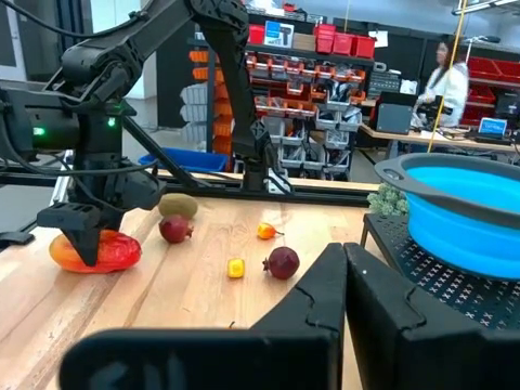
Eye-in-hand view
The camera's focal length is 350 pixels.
Across, is the pomegranate near (173, 225) bigger than 7cm? Yes or no?

no

Edge to edge, how wide is the fruit near (282, 263) in cm?

approx. 4.5cm

What's the depth of the pomegranate near (173, 225) in this frame in cm?

approx. 58.3cm

What's the camera depth reading for the fruit near (282, 263) in cm?

approx. 51.7cm

Depth of the blue crate near (208, 163) from the viewer in cm?

approx. 256.1cm

